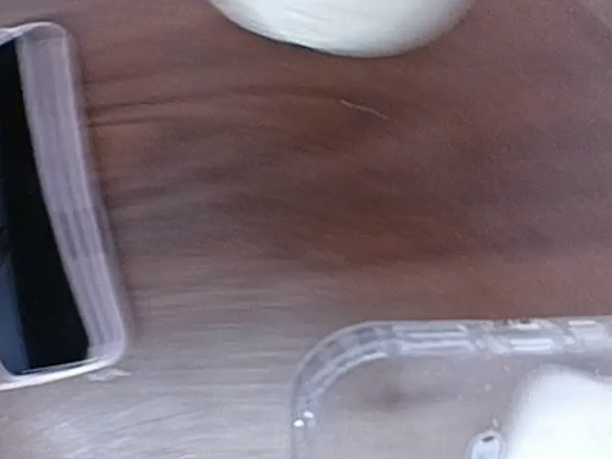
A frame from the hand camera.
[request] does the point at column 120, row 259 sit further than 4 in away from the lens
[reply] Yes.
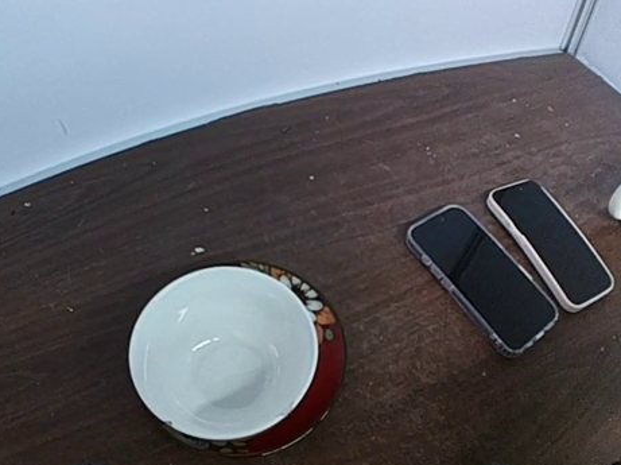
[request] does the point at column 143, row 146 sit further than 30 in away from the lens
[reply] No.
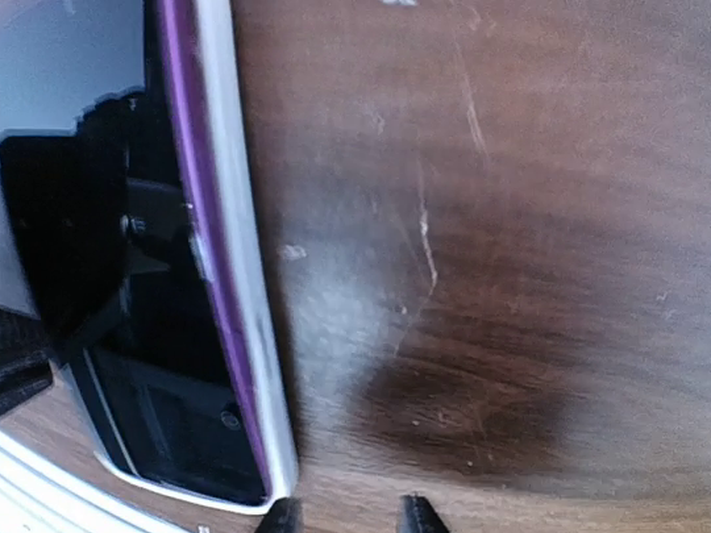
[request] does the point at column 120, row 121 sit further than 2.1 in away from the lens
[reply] Yes.
